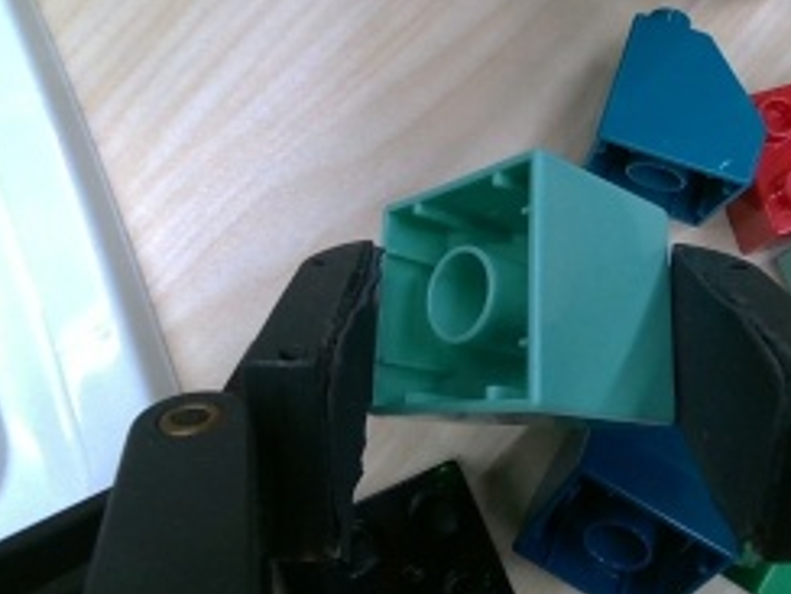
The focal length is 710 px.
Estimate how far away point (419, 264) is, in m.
0.110
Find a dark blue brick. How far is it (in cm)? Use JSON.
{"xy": [617, 524], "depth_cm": 13.2}
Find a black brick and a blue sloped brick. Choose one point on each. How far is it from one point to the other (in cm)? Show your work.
Black brick: at (416, 543), depth ≈ 13.2 cm
Blue sloped brick: at (675, 105), depth ≈ 14.0 cm
Offset in the image plane ≈ 9.9 cm
Depth offset = 14.0 − 13.2 = 0.8 cm
Distance = √(offset in the image plane² + depth offset²) = √(9.9² + 0.8²) = 9.9 cm
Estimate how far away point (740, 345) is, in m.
0.081
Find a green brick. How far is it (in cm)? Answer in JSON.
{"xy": [789, 585], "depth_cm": 12.0}
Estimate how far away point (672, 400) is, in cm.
10.0
